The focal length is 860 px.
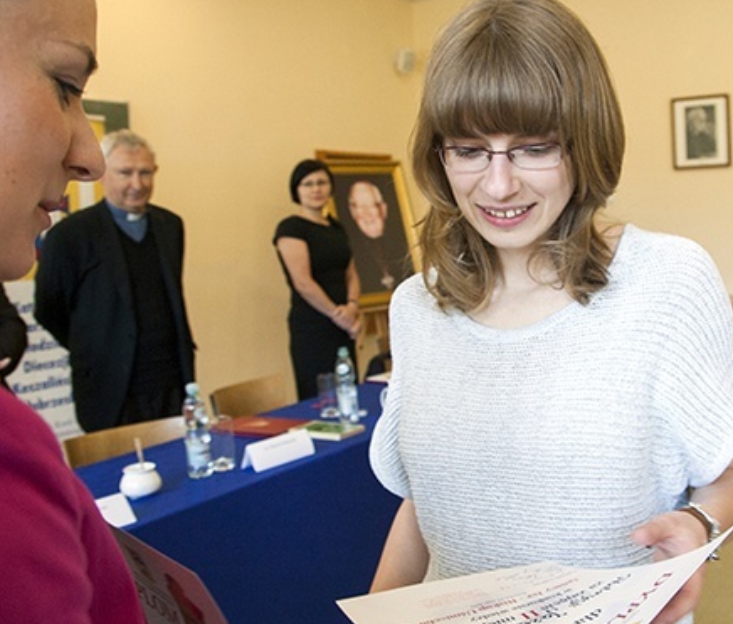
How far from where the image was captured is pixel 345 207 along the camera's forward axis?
6.22 metres

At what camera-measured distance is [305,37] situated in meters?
6.07

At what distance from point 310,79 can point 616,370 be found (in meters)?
5.44

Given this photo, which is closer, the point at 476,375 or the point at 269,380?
the point at 476,375

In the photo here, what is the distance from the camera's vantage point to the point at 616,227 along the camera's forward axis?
1.13 m

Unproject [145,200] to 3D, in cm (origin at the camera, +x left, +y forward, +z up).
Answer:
(91, 358, 45)

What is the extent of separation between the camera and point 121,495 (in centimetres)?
218

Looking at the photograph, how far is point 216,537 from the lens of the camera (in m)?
2.20

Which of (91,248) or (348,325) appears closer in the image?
(91,248)

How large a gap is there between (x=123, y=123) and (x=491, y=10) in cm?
401

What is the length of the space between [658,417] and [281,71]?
525 centimetres

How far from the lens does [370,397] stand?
339 centimetres

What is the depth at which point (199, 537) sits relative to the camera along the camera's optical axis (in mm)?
2153

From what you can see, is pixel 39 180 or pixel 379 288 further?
pixel 379 288

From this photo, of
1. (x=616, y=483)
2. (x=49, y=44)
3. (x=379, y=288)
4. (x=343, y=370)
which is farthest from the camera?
(x=379, y=288)

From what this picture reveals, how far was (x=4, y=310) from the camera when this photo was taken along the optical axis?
3444mm

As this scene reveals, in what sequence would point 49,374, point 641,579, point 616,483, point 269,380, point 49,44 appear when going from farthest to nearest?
point 49,374 > point 269,380 > point 616,483 > point 641,579 > point 49,44

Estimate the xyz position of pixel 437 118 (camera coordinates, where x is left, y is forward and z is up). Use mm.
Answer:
(-89, 1071, 240)

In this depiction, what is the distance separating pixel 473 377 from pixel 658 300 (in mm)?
246

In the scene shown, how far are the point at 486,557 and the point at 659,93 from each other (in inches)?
239

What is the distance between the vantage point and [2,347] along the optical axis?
336cm

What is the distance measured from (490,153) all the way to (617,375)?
0.31m

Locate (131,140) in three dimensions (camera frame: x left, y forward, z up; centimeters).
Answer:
(93, 347, 68)
